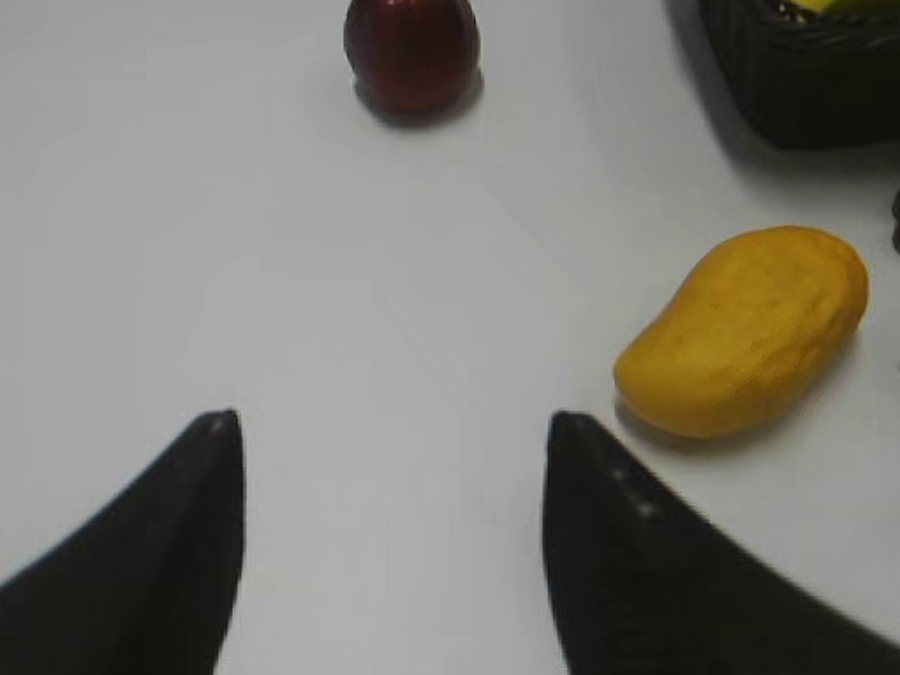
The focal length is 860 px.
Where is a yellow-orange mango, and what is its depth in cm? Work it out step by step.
Pixel: (745, 328)
Opposite edges: (663, 433), (832, 234)
Apparent size = √((832 - 663)² + (433 - 234)²) = 261 px
Real size ≈ 11.0 cm
Distance = focal length × real size / apparent size = 860 × 11.0 / 261 = 36.2 cm
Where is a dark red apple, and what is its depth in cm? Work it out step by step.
Pixel: (413, 36)
Opposite edges: (347, 59), (474, 21)
Apparent size = √((474 - 347)² + (59 - 21)²) = 133 px
Real size ≈ 7.2 cm
Distance = focal length × real size / apparent size = 860 × 7.2 / 133 = 46.6 cm
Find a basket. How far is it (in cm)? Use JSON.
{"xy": [812, 76], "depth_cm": 40.2}
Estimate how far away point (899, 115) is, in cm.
42.7
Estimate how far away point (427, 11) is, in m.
0.44
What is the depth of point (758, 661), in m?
0.07
